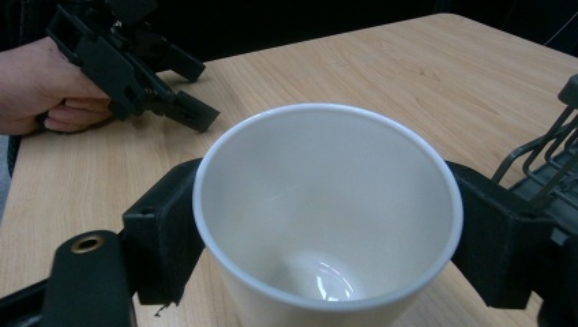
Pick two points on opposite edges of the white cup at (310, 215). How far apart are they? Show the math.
Real span ≈ 6.4 cm
Endpoints: (195, 215), (461, 215)
Apparent span = 461 - 195 = 266 px
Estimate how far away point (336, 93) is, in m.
0.31
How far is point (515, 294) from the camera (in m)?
0.07
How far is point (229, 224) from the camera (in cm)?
9.8
